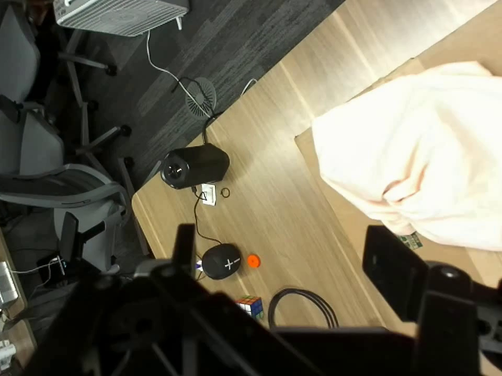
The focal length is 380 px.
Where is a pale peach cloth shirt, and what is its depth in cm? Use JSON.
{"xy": [476, 157], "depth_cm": 45.3}
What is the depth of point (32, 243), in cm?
300.2
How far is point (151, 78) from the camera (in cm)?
232.6
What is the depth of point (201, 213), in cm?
122.4
